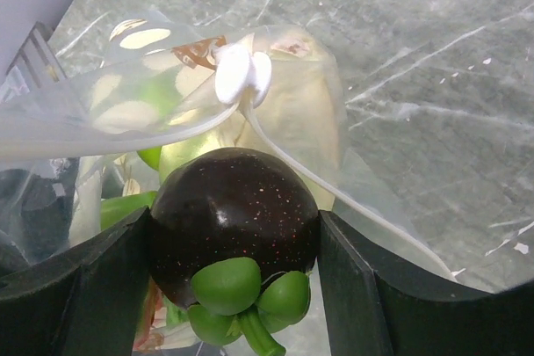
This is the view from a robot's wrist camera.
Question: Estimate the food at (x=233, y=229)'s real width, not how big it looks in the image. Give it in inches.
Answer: Approx. 2.2 in.

